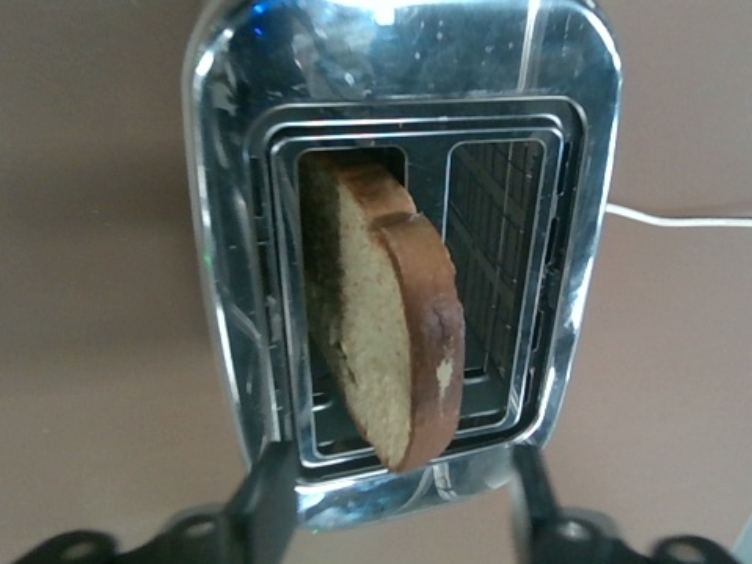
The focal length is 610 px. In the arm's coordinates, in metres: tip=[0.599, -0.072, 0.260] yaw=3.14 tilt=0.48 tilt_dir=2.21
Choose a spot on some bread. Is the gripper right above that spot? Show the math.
Bread: pixel (390, 330)
Going straight down, the gripper lands at: (365, 351)
Error right in the picture ≈ 0.007 m
Error up in the picture ≈ 0.015 m
Picture right, in the arm's axes = (cos(yaw), sin(yaw)) = (cos(3.14), sin(3.14)) = (-1.000, 0.002)
Picture up, in the arm's axes = (-sin(yaw), cos(yaw)) = (-0.002, -1.000)
Move = error right · picture right + error up · picture up = 0.007 · (-1.000, 0.002) + 0.015 · (-0.002, -1.000) = (-0.007, -0.015) m
Target = tip + move = (0.599, -0.072) + (-0.007, -0.015) = (0.592, -0.087) m
Length of the move = √((-0.007)² + (-0.015)²) = 0.017 m
Lined up (within 0.02 m)? 0.017 < 0.02, so yes
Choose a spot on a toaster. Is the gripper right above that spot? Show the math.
Toaster: pixel (397, 47)
Going straight down, the gripper lands at: (365, 351)
Error right in the picture ≈ 0.021 m
Error up in the picture ≈ 0.097 m
Picture right, in the arm's axes = (cos(yaw), sin(yaw)) = (cos(3.14), sin(3.14)) = (-1.000, 0.002)
Picture up, in the arm's axes = (-sin(yaw), cos(yaw)) = (-0.002, -1.000)
Move = error right · picture right + error up · picture up = 0.021 · (-1.000, 0.002) + 0.097 · (-0.002, -1.000) = (-0.021, -0.097) m
Target = tip + move = (0.599, -0.072) + (-0.021, -0.097) = (0.578, -0.169) m
Length of the move = √((-0.021)² + (-0.097)²) = 0.099 m
Lined up (within 0.02 m)? 0.099 ≥ 0.02, so no
